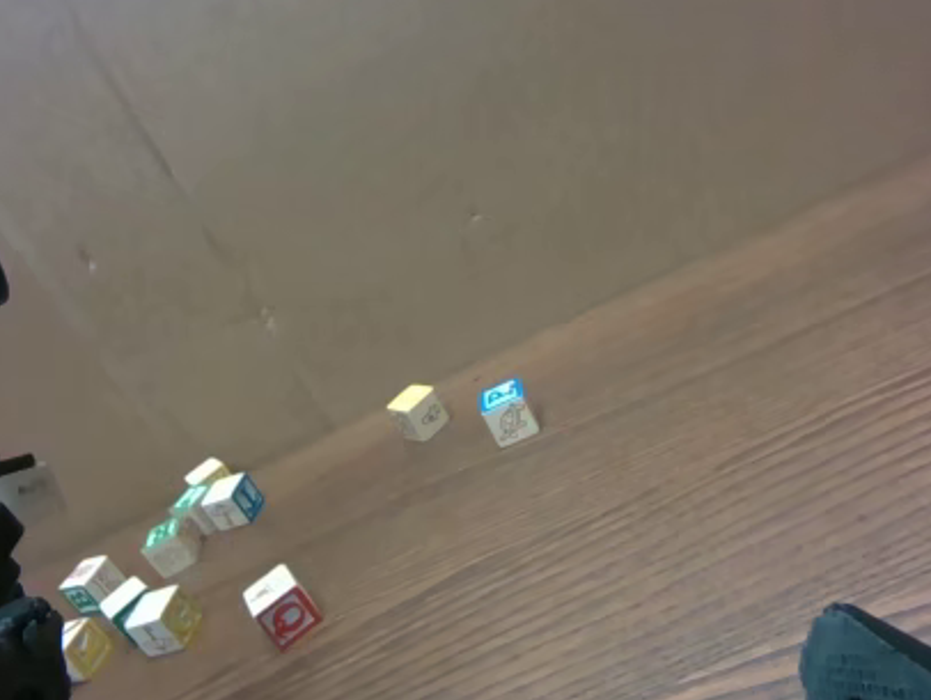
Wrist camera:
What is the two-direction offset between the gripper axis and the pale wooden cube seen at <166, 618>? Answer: Left 18.3 cm, down 26.8 cm
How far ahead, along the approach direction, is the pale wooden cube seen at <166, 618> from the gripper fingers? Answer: ~28.7 cm
